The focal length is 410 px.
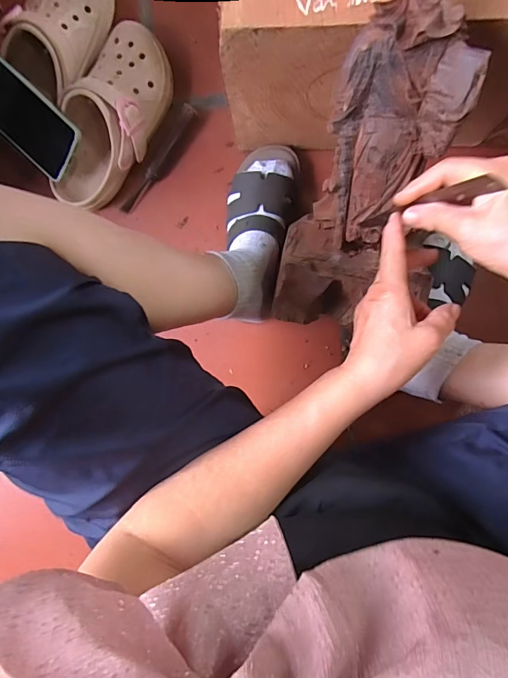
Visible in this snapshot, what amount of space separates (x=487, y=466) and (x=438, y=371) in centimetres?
12.5

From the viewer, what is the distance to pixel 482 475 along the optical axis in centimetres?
36.4

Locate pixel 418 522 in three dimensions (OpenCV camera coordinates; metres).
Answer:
(0.126, 0.140, 0.315)

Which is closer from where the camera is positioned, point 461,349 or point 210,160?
point 461,349

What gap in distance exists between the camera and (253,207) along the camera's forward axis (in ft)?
1.72

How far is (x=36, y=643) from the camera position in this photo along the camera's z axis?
5.12 inches

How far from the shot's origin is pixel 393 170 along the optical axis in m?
0.38

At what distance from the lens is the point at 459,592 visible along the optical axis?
0.14 metres

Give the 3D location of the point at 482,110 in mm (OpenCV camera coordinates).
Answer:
(256, -256, 460)

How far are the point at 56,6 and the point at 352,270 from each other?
50.0 cm

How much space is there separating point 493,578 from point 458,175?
0.887ft

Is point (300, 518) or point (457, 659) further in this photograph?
point (300, 518)

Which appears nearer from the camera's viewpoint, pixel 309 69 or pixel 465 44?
pixel 465 44

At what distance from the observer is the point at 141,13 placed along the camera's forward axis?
56.0 cm

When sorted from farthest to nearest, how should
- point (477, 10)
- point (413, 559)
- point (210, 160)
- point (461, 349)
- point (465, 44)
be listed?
1. point (210, 160)
2. point (461, 349)
3. point (477, 10)
4. point (465, 44)
5. point (413, 559)

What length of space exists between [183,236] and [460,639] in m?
0.56

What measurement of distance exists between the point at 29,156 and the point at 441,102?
1.684 ft

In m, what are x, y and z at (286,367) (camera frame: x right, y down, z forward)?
(0.048, 0.042, 0.607)

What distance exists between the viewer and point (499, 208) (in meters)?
0.29

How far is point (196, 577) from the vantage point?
0.608 feet

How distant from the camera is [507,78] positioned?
407 mm

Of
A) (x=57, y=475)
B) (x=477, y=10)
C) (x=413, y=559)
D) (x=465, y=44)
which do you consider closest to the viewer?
(x=413, y=559)

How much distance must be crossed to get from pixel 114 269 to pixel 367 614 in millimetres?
253
